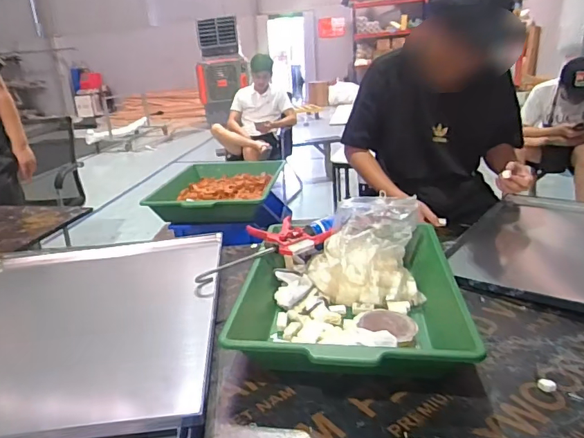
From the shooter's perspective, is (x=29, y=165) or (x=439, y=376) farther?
(x=29, y=165)

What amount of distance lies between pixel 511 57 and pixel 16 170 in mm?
1979

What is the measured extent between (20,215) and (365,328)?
126.6 centimetres

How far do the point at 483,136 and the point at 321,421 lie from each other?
105.5 cm

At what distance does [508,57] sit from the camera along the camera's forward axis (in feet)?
4.012

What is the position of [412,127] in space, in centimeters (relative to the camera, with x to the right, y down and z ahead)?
(36.0, -27.4, 142.5)

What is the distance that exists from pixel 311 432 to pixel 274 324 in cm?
24.4

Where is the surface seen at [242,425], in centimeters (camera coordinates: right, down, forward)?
(-6.9, 28.7, 64.2)

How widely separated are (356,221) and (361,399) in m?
0.409

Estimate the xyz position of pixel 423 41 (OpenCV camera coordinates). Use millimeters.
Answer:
(352, -476, 1279)

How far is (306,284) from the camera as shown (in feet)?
3.045

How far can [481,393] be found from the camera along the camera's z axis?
0.687 metres

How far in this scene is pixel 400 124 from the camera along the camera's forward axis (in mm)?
1430

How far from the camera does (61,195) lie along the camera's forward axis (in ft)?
8.368

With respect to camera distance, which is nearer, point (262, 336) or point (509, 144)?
point (262, 336)

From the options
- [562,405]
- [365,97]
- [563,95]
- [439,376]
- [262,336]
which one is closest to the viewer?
[562,405]

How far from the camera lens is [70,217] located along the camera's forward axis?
1.492m

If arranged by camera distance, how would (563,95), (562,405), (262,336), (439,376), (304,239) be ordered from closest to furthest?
(562,405), (439,376), (262,336), (304,239), (563,95)

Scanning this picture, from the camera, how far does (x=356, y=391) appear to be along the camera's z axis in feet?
2.274

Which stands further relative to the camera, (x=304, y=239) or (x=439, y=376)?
(x=304, y=239)

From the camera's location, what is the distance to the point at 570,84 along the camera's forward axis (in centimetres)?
243.6

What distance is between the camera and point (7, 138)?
1982mm

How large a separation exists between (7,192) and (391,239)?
5.939 ft
